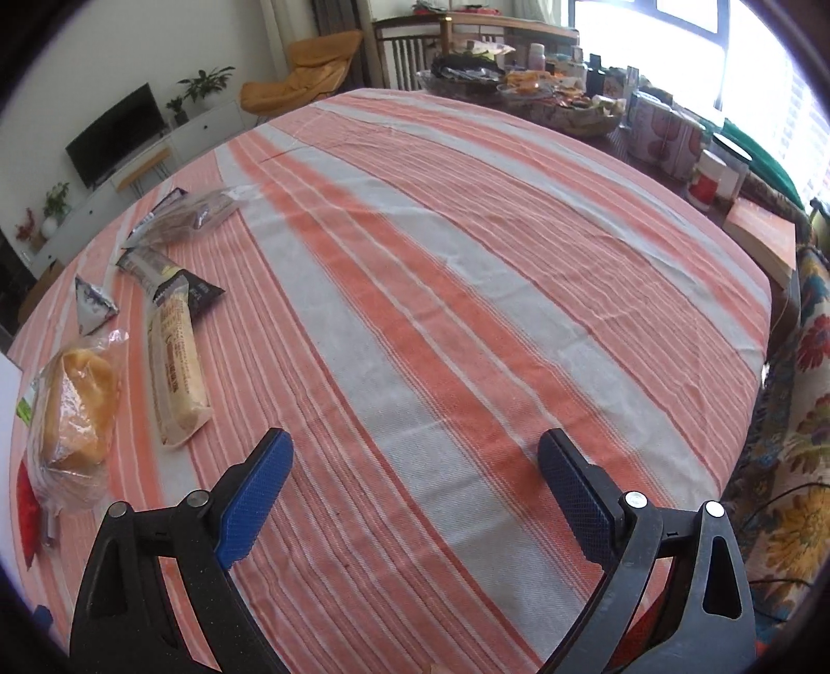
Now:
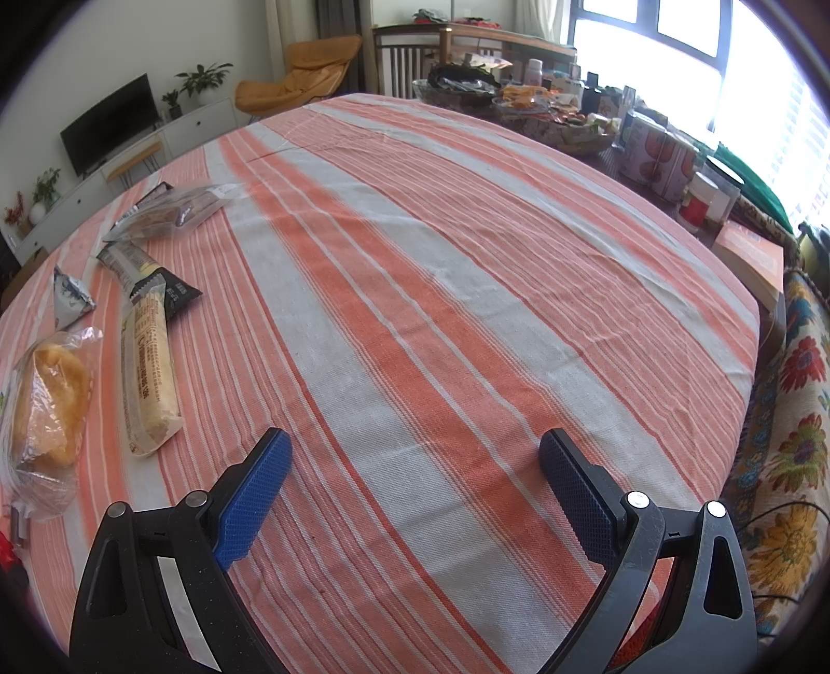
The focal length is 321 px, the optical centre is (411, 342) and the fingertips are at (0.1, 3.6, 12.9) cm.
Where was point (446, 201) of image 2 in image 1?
[455, 190]
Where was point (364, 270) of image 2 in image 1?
[379, 261]
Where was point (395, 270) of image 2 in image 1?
[409, 259]
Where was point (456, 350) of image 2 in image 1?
[470, 332]
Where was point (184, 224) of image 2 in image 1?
[202, 226]
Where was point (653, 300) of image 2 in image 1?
[661, 279]
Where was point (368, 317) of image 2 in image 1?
[385, 304]
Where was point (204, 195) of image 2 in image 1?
[219, 197]
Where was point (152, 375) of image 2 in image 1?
[181, 369]
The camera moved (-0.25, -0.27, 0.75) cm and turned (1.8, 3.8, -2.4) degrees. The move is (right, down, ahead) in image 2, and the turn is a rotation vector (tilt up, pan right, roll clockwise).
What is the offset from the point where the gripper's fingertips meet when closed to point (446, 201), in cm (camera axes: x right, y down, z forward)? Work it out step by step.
Same point in image 1: (455, 190)
Lens distortion: small
Corrected for the turn = (455, 190) rotated by (-1.8, -3.8, 2.4) degrees = (439, 205)
Disparity in x = 439 - 446 = -7 px, too small to triangulate
Estimated depth ≈ 20.6 cm
Right of the camera ≈ 2.4 cm
Down from the camera ≈ -9.8 cm
From the fingertips = (right, down, depth) - fingertips = (2.4, -9.8, 20.6) - (0.1, 3.6, 12.9) = (2.3, -13.4, 7.7) cm
Would closing now pinch that exact spot? no
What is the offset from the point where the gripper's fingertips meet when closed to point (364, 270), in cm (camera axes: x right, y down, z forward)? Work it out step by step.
Same point in image 1: (379, 261)
Lens distortion: small
Corrected for the turn = (379, 261) rotated by (-1.8, -3.8, 2.4) degrees = (361, 269)
Disparity in x = 361 - 364 = -3 px, too small to triangulate
Estimated depth ≈ 16.6 cm
Right of the camera = (x - centre x) * depth / focal length = (364 - 411) * 16.6 / 321 = -2.4 cm
Down from the camera = (y - centre y) * depth / focal length = (270 - 342) * 16.6 / 321 = -3.7 cm
From the fingertips = (right, down, depth) - fingertips = (-2.4, -3.7, 16.6) - (0.1, 3.6, 12.9) = (-2.5, -7.3, 3.7) cm
Would closing now pinch that exact spot? no
